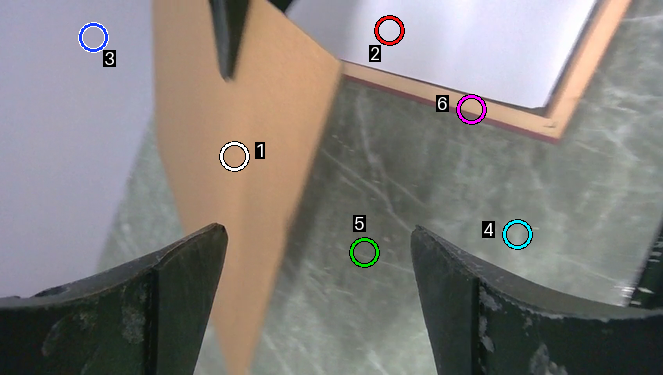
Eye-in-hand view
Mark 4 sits 322 mm from the camera.
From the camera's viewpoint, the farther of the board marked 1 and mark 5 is mark 5.
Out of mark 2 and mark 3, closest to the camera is mark 2.
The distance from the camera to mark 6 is 340 mm.
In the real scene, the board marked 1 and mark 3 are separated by 454 mm, point to point.
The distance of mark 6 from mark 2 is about 152 mm.
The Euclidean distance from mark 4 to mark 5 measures 159 mm.
